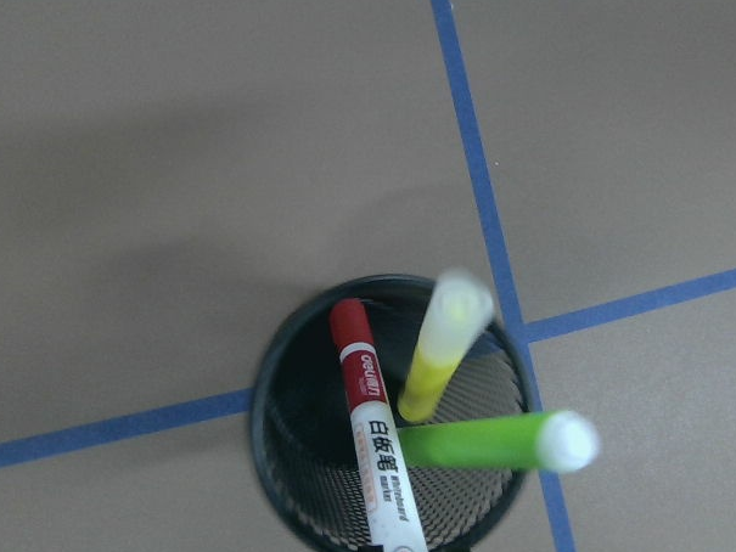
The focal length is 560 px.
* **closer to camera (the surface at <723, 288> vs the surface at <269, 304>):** the surface at <269, 304>
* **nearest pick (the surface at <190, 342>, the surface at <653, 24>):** the surface at <190, 342>
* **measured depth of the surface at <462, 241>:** 281 mm
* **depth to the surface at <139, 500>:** 245 mm
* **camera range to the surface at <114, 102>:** 259 mm
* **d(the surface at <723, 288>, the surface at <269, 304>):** 242 mm
